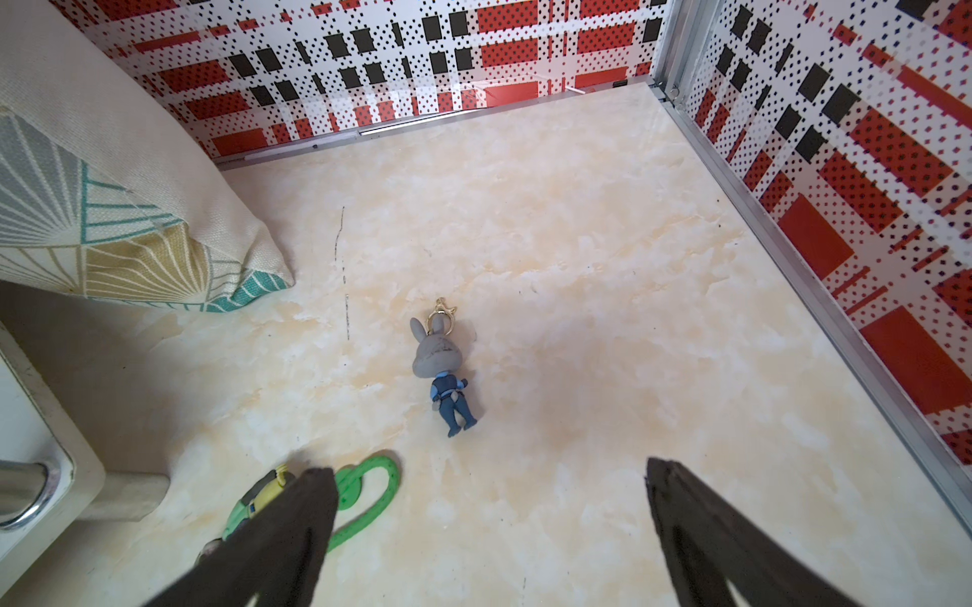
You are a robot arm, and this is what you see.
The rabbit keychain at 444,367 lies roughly 14.5 cm from the fingertips.
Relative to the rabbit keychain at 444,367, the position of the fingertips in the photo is lower.
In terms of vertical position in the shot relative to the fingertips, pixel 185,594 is further down.
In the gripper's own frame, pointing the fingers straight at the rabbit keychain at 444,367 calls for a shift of 3.3 cm left and 5.8 cm down.
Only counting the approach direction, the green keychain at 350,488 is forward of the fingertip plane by 8.2 cm.
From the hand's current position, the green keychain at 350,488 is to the left.
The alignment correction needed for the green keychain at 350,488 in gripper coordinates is 9.1 cm left and 11.3 cm down.
